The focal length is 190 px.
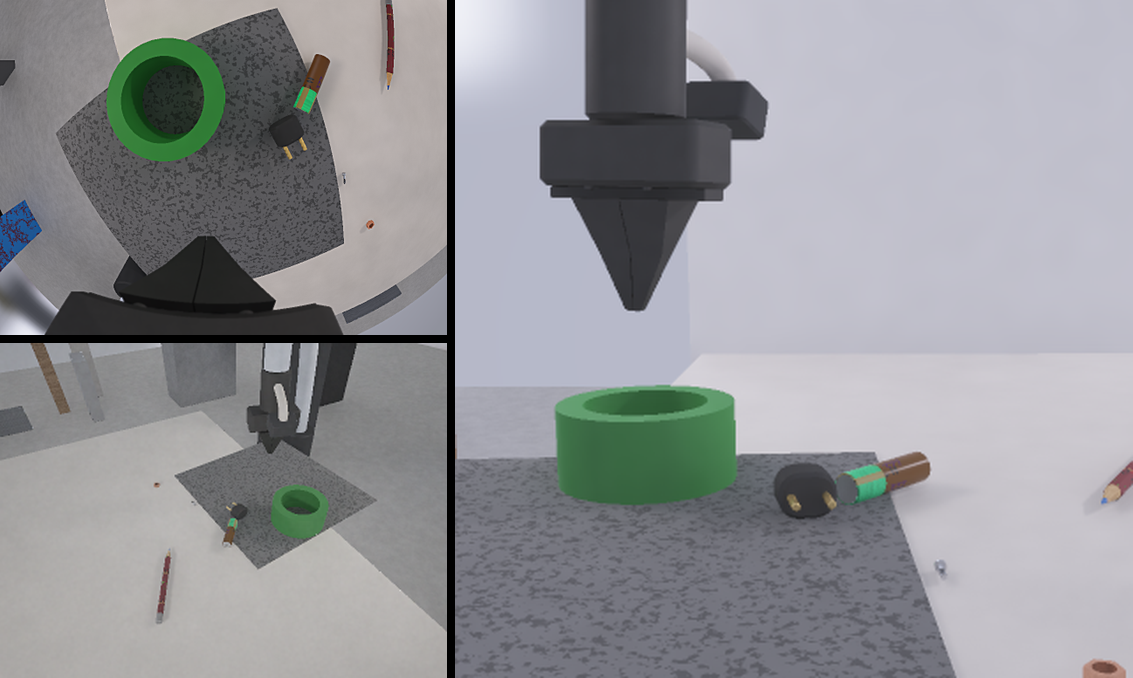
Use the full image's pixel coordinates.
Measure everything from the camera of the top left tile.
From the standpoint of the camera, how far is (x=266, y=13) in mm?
159

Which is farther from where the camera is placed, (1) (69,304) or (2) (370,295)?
(2) (370,295)

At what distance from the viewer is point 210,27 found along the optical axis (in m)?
0.169

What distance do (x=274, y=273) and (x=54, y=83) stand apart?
1.584 m

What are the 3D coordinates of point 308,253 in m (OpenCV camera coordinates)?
(0.133, 0.134, 0.263)

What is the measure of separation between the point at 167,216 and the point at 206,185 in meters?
0.073

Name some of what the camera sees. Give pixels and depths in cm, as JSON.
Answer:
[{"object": "nut", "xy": [370, 224], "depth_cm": 24.7}, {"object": "pencil", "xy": [390, 41], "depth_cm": 15.0}, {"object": "battery", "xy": [311, 84], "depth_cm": 16.8}, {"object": "charger", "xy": [287, 132], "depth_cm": 17.8}]

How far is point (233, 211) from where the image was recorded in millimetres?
238

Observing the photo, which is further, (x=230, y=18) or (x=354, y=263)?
(x=354, y=263)

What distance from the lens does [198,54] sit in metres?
0.137

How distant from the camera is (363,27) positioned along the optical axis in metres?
0.154

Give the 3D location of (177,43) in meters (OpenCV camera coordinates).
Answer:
(-0.037, -0.101, 0.133)

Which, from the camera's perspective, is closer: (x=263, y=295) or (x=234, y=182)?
(x=263, y=295)

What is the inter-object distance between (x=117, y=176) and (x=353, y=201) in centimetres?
32.8

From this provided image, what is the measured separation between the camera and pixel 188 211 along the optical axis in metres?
0.240

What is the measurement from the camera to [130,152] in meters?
0.216

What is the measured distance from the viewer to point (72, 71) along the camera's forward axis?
34.33 inches

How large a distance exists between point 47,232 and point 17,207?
42.6 centimetres
